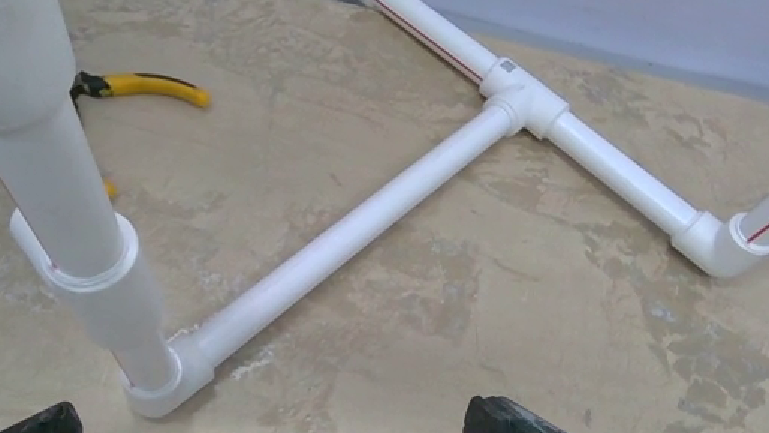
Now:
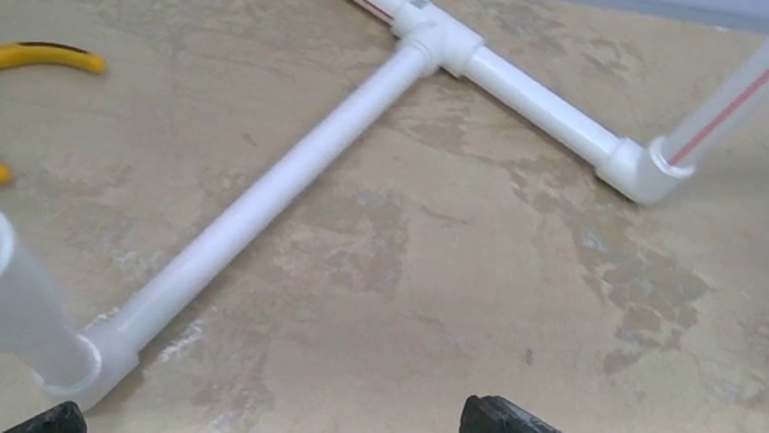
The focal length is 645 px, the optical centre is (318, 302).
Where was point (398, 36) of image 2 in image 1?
[486, 96]
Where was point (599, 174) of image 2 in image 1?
[674, 244]
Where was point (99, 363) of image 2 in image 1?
[180, 373]
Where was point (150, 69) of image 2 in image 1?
[250, 107]
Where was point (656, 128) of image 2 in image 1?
[734, 206]
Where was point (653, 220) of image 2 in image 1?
[725, 297]
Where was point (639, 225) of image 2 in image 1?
[710, 300]
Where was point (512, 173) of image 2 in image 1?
[586, 235]
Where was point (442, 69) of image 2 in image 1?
[525, 130]
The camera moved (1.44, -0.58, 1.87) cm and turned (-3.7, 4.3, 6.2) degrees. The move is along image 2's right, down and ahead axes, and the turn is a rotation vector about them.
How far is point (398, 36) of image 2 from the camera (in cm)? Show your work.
Match in image 1: (486, 96)
Lens distortion: small
Without the rotation = (486, 96) rotated by (3.7, -4.3, -6.2) degrees = (413, 38)
Disparity in x = 413 - 398 = 15 px
Pixels from centre = 413 - 318 = 95 px
Depth = (focal length * move right - pixels from centre * move ahead) / disparity = (645 * 1.44 - 95 * 1.87) / 15 = (928.8 - 177.65) / 15 = 751.15 / 15 = 50.1 cm
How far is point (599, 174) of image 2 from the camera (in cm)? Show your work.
Match in image 1: (674, 244)
Lens distortion: small
Without the rotation = (674, 244) rotated by (3.7, -4.3, -6.2) degrees = (606, 170)
Disparity in x = 606 - 599 = 7 px, too small to triangulate
Depth ~ 47.4 cm
